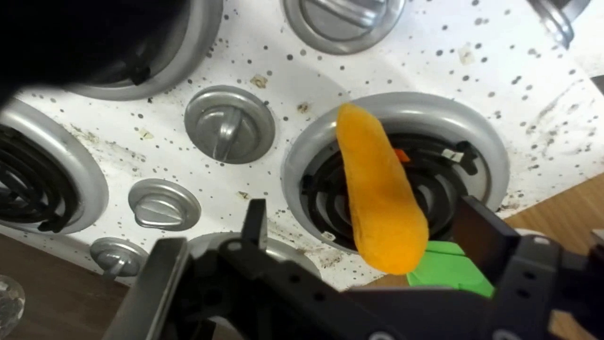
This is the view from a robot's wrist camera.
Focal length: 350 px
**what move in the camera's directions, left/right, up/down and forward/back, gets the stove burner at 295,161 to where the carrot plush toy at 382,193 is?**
4.1 centimetres right / 1.6 centimetres down / 5.1 centimetres back

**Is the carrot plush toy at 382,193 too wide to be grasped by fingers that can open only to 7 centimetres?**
no

